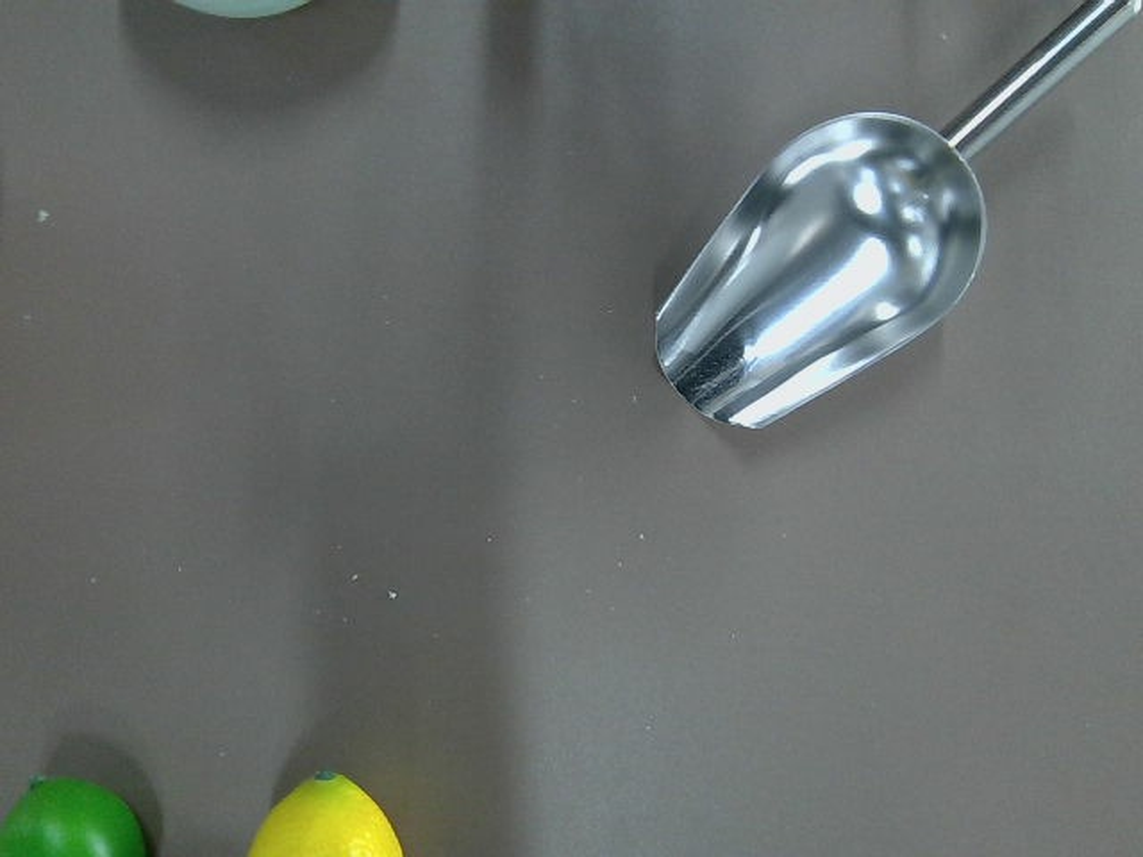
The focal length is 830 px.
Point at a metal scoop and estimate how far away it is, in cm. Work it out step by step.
Position in the image: (850, 245)
Opposite edges: (835, 120), (977, 263)
Apparent size = √((977 − 835)² + (263 − 120)²) = 202 px
True size ≈ 8.4 cm
Depth = focal length × true size ÷ apparent size = 830 × 8.4 ÷ 202 = 34.5 cm
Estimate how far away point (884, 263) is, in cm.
35.9
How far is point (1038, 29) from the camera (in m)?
0.388
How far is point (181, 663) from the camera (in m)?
0.385
